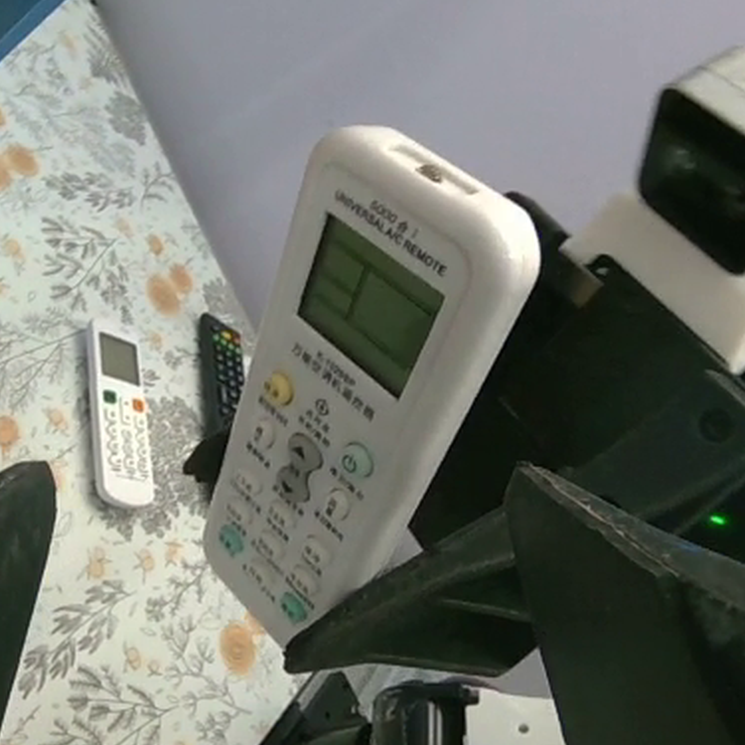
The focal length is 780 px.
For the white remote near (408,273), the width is 0.047m.
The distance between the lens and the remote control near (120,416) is 0.552m.
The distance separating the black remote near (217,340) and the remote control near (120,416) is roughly 0.171m.
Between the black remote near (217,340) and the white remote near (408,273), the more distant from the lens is the black remote.
